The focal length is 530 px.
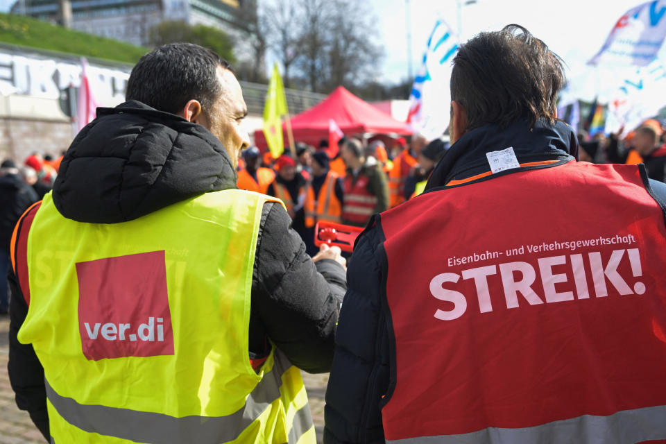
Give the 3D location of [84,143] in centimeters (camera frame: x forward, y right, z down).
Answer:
(135, -63, -20)

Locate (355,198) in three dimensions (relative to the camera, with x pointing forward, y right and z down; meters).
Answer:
(6.43, 0.27, -0.29)

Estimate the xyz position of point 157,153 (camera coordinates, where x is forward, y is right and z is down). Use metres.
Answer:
(1.29, -0.42, -0.16)

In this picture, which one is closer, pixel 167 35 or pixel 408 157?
pixel 408 157

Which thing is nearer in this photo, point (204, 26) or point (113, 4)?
point (204, 26)

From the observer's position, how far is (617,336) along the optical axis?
1.13 metres

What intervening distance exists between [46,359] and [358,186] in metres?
5.11

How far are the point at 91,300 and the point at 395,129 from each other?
52.3ft

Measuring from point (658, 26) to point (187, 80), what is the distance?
6861 millimetres

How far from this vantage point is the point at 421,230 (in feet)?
3.96

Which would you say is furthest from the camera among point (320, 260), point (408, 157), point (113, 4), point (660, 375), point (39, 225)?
point (113, 4)

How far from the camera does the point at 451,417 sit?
117 centimetres

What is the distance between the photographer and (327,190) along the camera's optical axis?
6.78 meters

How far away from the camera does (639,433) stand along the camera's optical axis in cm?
115

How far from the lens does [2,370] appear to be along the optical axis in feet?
15.8

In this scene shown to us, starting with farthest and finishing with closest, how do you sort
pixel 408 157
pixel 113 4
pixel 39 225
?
pixel 113 4 → pixel 408 157 → pixel 39 225

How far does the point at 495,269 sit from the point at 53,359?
3.86 feet

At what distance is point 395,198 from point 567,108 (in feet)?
32.1

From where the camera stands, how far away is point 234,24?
149 ft

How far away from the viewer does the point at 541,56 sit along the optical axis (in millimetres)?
1309

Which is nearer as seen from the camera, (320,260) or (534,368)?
(534,368)

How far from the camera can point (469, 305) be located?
116 cm

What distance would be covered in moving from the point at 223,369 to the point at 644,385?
0.93m
